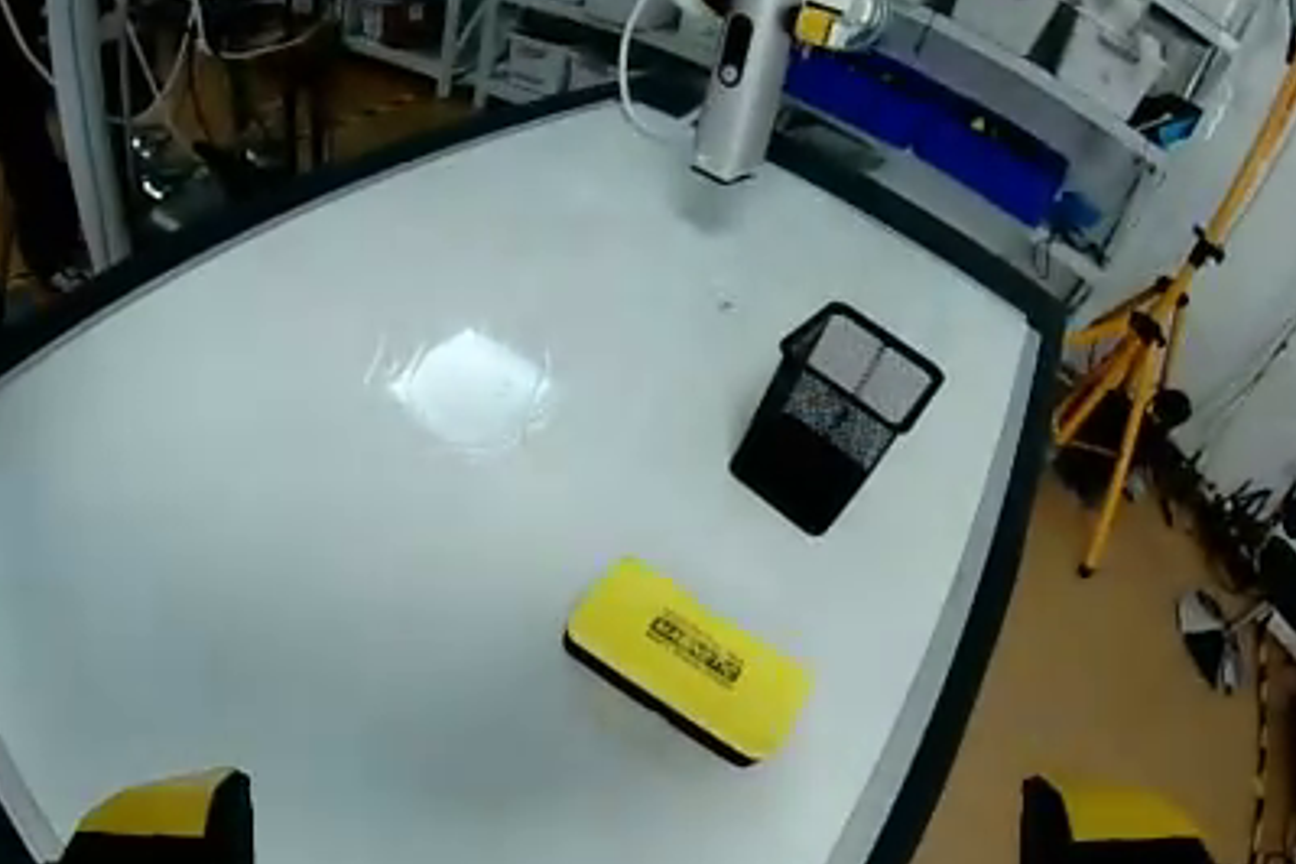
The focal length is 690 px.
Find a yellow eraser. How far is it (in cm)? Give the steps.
Position in the image: (638, 628)
Endpoints: (585, 598), (791, 728)
Span in the image = √((791 - 585)² + (728 - 598)²) = 244 px
True span ≈ 10.9 cm
Distance from the camera = focal length × true span / span in the image = 690 × 10.9 / 244 = 30.8 cm
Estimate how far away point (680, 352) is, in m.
0.468
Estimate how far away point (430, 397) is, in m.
0.392
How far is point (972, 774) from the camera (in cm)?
114.4
